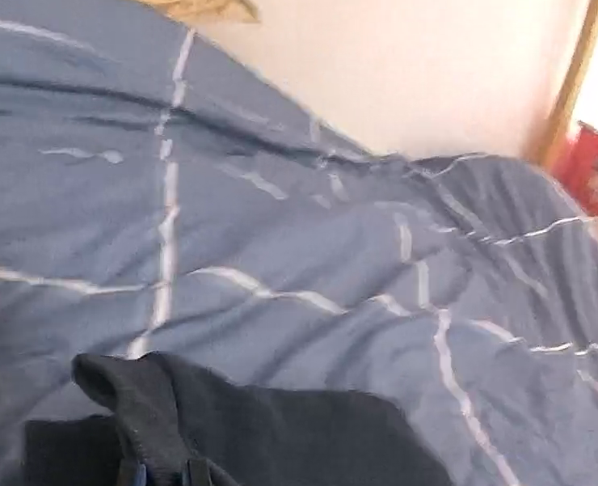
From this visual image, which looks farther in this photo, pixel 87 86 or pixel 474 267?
pixel 474 267

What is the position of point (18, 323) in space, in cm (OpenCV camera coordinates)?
(-18.0, 4.8, 28.3)

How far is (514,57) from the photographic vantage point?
4.183 ft

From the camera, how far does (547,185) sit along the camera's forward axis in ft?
3.688

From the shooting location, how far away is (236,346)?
0.363 meters

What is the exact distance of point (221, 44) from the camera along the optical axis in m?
1.073

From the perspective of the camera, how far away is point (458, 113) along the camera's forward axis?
4.243 ft

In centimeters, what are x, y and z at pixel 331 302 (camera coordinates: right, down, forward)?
(3.1, 5.4, 46.7)

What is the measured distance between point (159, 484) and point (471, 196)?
1.091 m

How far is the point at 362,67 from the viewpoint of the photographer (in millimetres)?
1181

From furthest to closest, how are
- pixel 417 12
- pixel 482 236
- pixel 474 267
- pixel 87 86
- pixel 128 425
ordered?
pixel 417 12 > pixel 482 236 > pixel 474 267 > pixel 87 86 > pixel 128 425

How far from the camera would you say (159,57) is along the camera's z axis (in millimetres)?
705

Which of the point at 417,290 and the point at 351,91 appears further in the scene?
the point at 351,91

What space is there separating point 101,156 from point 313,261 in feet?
0.893

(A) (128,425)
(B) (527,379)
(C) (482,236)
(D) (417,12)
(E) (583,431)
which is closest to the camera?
(A) (128,425)

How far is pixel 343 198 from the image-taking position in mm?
820

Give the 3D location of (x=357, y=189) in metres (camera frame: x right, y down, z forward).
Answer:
(0.108, -0.098, 0.899)

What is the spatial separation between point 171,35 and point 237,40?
0.387 m

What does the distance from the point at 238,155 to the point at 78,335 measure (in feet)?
1.605

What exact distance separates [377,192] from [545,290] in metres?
0.355

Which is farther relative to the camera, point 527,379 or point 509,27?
point 509,27

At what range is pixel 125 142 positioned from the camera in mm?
612

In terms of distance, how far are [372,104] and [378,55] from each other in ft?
0.420
